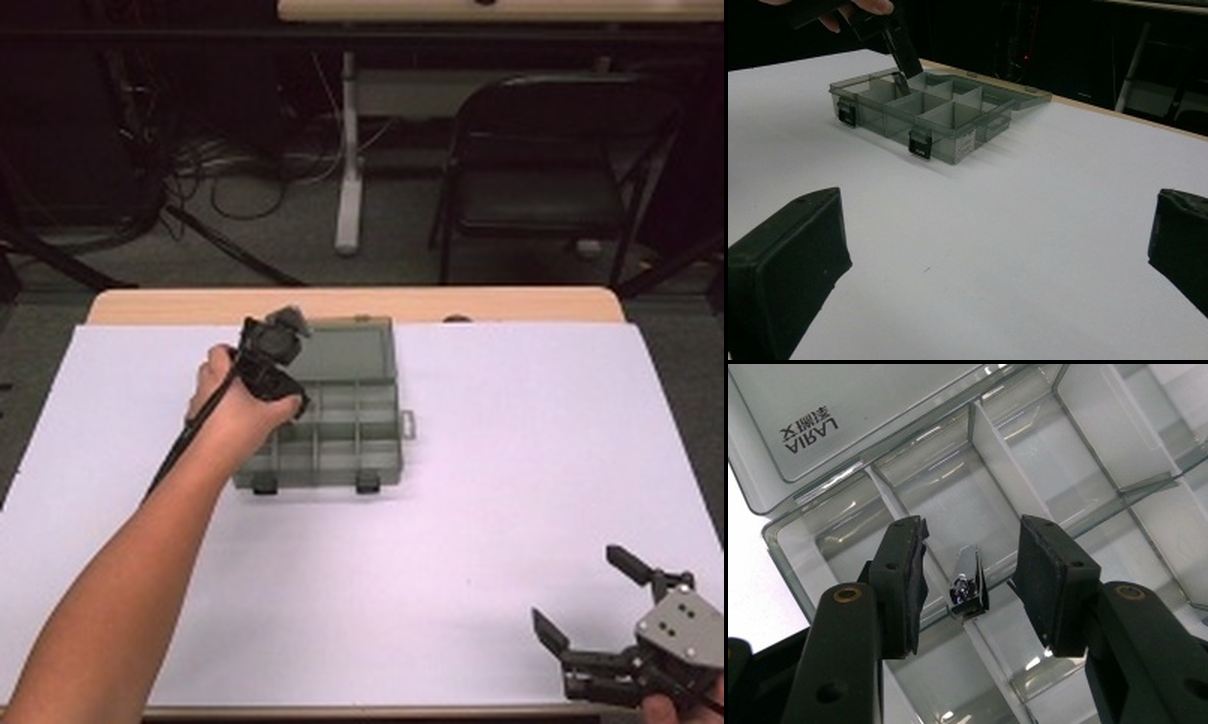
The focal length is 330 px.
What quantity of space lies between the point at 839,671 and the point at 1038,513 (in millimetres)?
101

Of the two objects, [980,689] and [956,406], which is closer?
[956,406]

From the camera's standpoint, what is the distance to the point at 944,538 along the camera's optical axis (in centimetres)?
16.0

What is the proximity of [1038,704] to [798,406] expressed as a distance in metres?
0.180

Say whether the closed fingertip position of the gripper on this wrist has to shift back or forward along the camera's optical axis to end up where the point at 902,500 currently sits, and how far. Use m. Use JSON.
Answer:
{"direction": "forward", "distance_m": 0.048}

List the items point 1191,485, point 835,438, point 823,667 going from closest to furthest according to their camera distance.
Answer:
point 823,667
point 835,438
point 1191,485

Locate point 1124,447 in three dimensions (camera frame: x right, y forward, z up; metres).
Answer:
(0.065, 0.139, 0.040)

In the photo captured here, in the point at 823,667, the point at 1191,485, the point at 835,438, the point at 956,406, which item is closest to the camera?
the point at 823,667

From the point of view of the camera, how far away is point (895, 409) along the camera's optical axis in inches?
5.64

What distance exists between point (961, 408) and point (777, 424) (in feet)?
0.290

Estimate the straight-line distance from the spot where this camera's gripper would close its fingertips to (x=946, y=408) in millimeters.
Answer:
57

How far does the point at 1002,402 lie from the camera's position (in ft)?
0.529

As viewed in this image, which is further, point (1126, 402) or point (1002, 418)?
point (1002, 418)

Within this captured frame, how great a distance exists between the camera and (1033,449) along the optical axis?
0.531ft

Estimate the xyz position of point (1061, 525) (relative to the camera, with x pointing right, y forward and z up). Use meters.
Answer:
(0.045, 0.162, 0.009)

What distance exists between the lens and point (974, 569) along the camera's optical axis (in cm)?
11.6

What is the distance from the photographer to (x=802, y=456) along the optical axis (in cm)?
14.2

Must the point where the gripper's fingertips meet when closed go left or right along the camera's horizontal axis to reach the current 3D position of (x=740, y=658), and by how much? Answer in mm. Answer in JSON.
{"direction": "left", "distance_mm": 42}

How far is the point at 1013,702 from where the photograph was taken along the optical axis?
152mm

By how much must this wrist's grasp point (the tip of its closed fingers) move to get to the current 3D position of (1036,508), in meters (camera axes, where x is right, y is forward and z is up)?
(0.023, 0.018, 0.016)

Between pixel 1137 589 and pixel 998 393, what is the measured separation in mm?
122

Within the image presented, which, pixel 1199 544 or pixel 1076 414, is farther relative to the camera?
pixel 1076 414

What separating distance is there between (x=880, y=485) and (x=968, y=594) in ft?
0.171

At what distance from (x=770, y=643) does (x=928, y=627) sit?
0.081m

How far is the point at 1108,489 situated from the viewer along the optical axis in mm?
162

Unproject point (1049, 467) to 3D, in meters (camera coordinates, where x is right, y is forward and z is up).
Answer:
(0.040, 0.162, 0.038)

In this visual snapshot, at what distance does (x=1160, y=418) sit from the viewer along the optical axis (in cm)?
16.4
